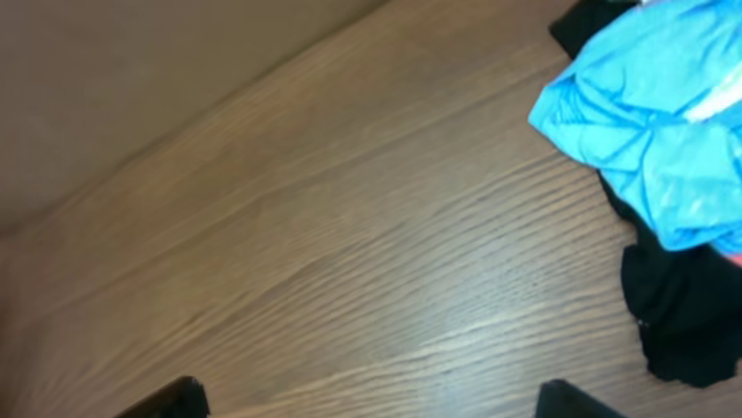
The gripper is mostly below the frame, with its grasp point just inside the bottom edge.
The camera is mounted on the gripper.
Prompt: Forward distance along the gripper's axis, fingertips to the black garment near (712,311)?
Response: 7.6 inches

Prompt: Which way must you shift to be aligned with the black garment near (712,311): left or right?
Response: Right

